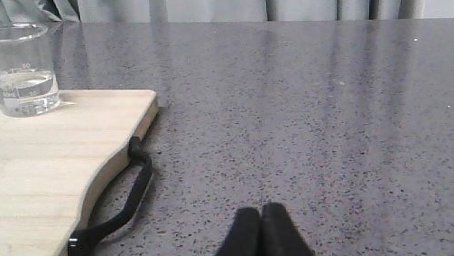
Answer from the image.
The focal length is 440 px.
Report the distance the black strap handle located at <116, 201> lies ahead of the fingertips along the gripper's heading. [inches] 5 in
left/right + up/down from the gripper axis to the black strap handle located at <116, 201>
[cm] 9 cm to the left and 7 cm down
